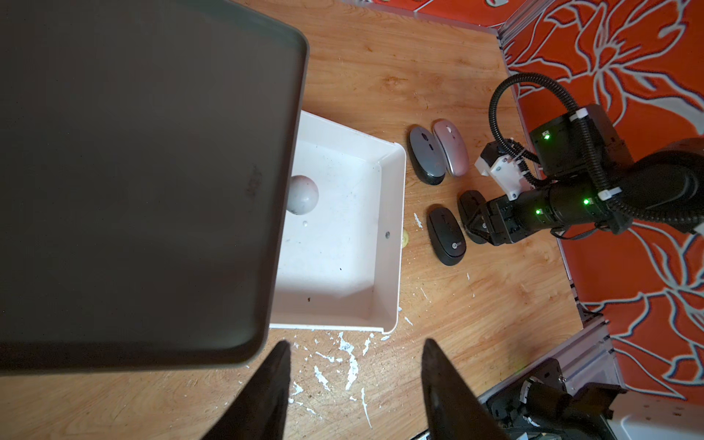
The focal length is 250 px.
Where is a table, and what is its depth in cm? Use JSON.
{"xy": [380, 57], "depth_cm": 48.5}
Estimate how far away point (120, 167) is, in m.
0.125
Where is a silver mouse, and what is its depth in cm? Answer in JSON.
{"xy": [450, 152], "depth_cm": 48.0}
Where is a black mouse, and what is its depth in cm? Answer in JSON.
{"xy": [446, 235], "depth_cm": 43.2}
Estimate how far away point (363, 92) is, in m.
0.453
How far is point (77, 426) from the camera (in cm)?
24.3
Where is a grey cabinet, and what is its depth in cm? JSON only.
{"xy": [133, 171], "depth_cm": 12.7}
